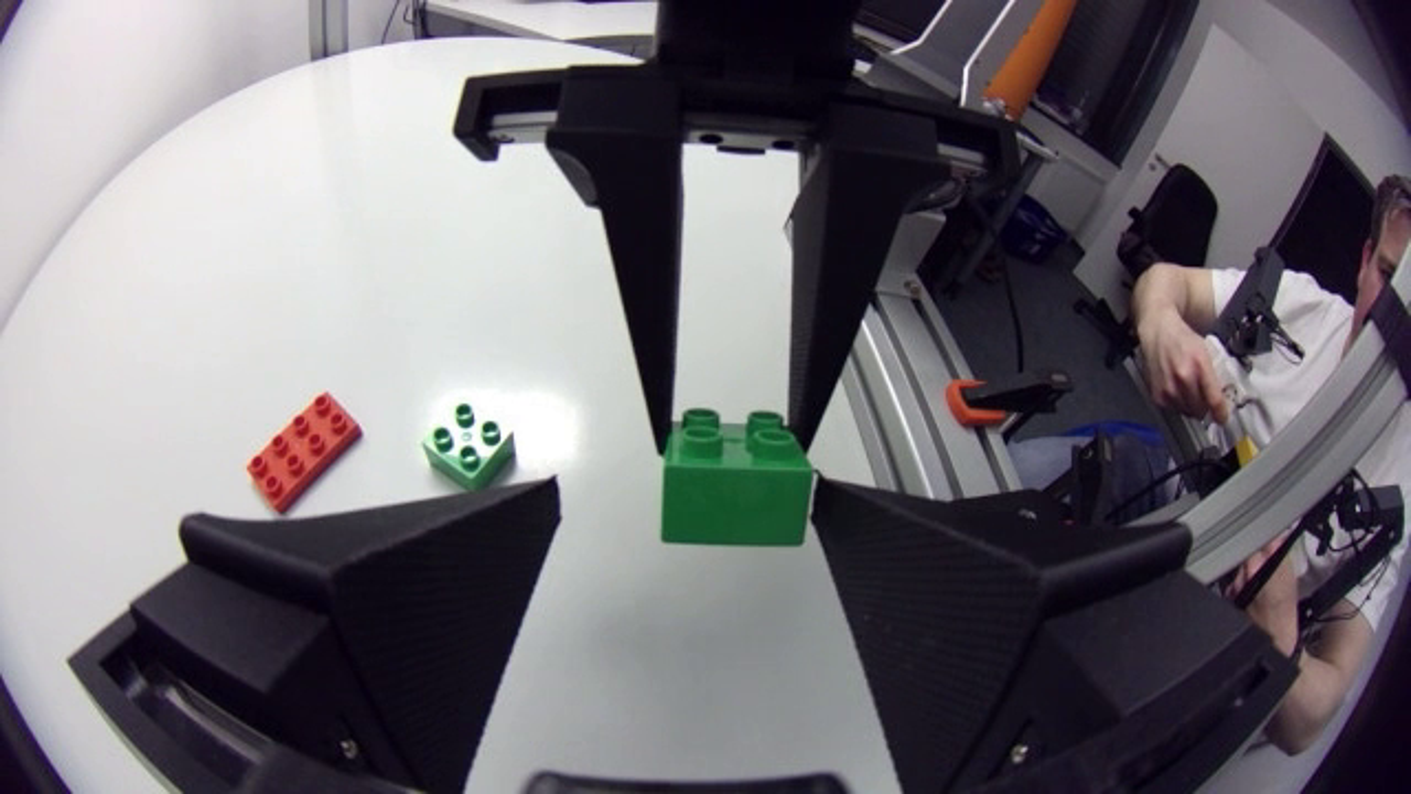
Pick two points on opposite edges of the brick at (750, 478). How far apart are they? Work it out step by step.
True span ~ 3.0 cm
Edge pixels: (664, 475), (812, 481)
Span in pixels = sqrt((812 - 664)**2 + (481 - 475)**2) = 148 px
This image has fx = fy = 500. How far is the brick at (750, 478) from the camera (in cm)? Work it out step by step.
Depth = focal length * true span / span in pixels = 500 * 3.0 / 148 = 10.1 cm
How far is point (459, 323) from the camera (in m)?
0.274
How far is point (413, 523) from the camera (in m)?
0.059
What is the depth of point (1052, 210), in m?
2.352
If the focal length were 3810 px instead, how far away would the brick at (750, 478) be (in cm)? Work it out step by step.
Depth = focal length * true span / span in pixels = 3810 * 3.0 / 148 = 77.2 cm
